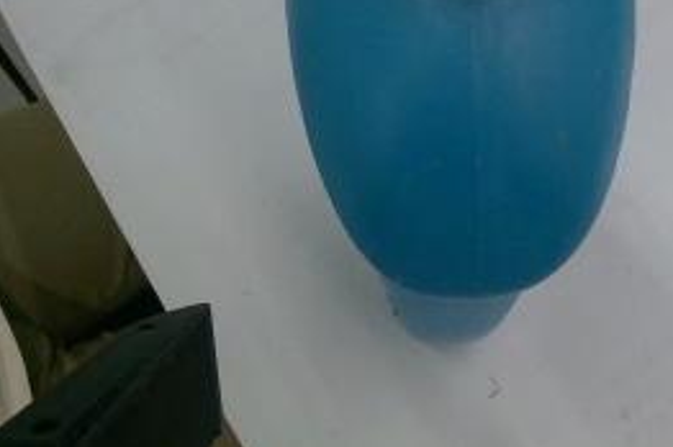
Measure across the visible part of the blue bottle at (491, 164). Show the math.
True span ≈ 4.6 cm
Edge pixels: (317, 164), (615, 164)
Apparent span = 615 − 317 = 298 px
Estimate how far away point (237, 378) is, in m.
0.24
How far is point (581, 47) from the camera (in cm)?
7.3
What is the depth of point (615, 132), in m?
0.08
